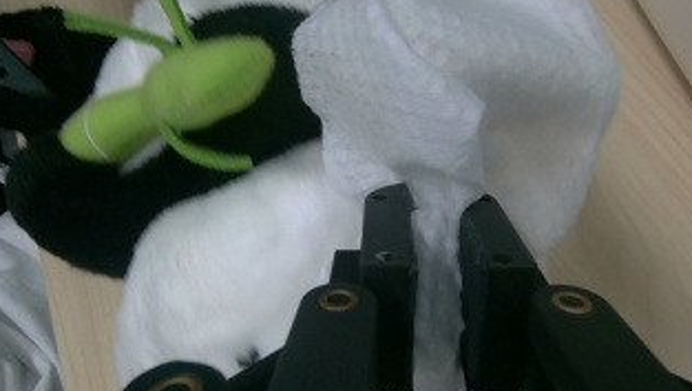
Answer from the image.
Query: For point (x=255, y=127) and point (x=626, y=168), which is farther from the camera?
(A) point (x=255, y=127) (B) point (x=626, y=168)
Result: B
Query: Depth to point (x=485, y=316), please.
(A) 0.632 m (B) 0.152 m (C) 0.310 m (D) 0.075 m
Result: D
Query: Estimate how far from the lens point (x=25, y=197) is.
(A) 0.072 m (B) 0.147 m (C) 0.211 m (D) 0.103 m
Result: B
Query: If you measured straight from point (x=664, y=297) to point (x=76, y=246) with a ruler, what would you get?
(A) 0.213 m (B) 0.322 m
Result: A
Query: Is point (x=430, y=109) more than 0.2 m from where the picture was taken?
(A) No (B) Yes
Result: A
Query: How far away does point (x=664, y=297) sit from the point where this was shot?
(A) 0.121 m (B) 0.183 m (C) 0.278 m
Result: B
